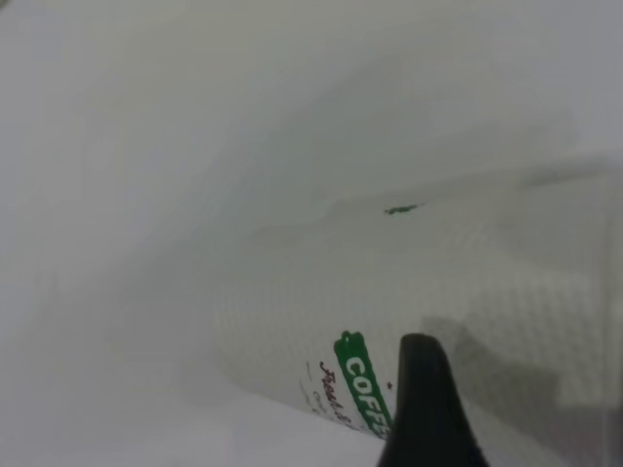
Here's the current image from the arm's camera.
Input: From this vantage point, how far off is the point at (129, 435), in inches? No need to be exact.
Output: 12 in
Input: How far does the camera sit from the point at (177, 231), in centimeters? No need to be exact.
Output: 28 cm
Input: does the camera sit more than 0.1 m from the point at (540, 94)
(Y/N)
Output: Y
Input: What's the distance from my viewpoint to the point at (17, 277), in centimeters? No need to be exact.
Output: 33 cm
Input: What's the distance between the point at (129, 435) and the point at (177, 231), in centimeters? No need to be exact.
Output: 10 cm
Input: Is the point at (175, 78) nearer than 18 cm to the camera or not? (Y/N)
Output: N
